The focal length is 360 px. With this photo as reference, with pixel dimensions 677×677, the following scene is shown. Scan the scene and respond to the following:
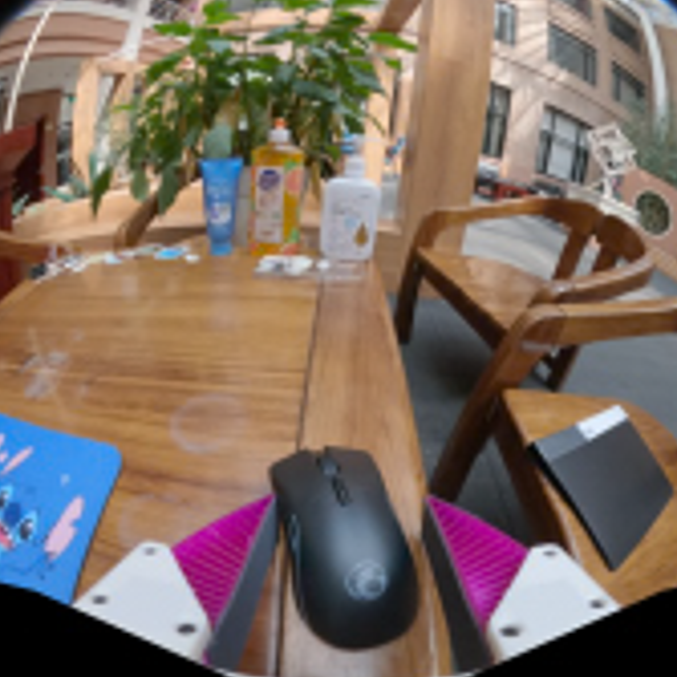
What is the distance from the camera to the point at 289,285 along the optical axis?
0.456 m

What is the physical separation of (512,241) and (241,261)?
3.596m

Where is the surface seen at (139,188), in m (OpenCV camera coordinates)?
(-0.671, -0.524, 0.983)

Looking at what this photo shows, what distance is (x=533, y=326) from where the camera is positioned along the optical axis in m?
0.525

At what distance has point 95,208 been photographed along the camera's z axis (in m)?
0.891

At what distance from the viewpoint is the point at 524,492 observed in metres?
0.452

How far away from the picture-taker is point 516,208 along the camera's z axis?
3.733ft

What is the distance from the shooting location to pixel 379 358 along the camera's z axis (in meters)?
0.330

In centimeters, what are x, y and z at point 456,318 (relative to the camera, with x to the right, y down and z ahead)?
(56.9, -10.6, 166.1)

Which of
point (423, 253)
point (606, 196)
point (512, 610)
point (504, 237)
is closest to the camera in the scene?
point (512, 610)

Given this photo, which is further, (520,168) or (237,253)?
(520,168)

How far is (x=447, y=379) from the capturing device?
4.088 feet

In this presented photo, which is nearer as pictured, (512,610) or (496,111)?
(512,610)

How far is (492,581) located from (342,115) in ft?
2.639

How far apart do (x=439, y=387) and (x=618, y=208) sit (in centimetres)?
510.3

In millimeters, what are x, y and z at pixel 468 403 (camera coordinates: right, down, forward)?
(246, 120, 635)

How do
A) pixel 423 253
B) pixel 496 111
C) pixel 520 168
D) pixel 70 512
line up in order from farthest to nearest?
pixel 520 168 > pixel 496 111 > pixel 423 253 > pixel 70 512

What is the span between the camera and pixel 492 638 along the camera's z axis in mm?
54

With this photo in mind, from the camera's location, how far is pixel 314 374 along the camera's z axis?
301 mm

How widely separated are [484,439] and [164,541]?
2.068ft

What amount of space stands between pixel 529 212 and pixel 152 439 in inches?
54.19

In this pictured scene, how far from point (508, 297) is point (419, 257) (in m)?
0.349

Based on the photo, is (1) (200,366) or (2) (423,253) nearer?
(1) (200,366)
